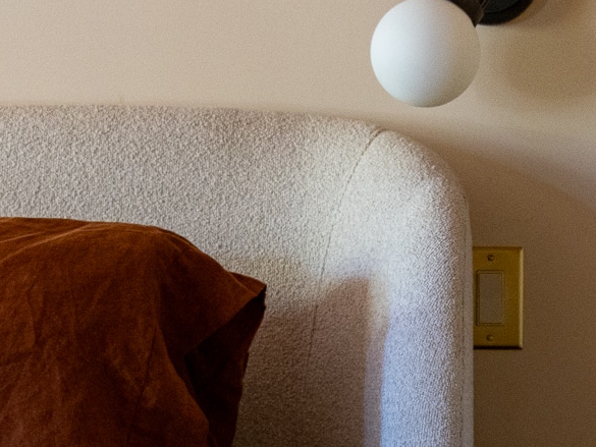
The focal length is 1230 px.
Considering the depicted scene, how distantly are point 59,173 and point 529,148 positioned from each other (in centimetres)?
48

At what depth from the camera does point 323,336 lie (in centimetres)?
119

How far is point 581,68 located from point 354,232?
317 mm

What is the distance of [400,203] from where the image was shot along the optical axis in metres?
1.11

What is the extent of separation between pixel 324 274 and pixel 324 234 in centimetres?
4

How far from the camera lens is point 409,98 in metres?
1.18

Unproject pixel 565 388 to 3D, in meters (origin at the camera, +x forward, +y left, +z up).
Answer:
(1.28, -0.28, -0.17)

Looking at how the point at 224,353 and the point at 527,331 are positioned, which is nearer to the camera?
the point at 224,353

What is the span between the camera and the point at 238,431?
1220 millimetres

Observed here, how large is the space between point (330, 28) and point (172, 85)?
0.58 feet

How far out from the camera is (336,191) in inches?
47.9

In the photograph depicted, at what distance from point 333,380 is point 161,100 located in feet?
1.24

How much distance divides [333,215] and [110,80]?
1.00 ft

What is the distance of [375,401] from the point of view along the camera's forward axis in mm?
1055

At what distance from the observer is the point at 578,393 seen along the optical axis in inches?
50.3

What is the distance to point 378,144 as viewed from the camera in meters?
1.20

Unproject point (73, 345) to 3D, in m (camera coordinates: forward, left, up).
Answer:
(0.94, 0.16, -0.09)

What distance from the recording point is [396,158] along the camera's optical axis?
1.16m

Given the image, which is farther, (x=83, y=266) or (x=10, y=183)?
(x=10, y=183)

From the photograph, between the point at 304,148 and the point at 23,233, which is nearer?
the point at 23,233

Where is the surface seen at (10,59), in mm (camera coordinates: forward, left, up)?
(1374, 298, 170)
